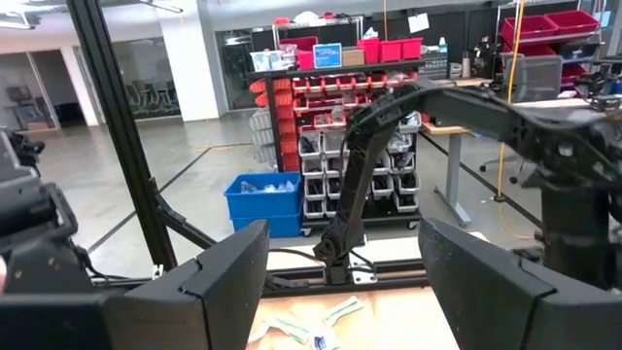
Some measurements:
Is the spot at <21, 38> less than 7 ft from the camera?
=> no
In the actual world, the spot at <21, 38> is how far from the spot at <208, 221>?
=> roughly 15.4 ft
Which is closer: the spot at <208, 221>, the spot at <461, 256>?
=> the spot at <461, 256>
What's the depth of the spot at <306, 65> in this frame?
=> roughly 7.1 ft
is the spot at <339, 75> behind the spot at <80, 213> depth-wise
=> no
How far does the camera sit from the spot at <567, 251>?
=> roughly 1.1 ft
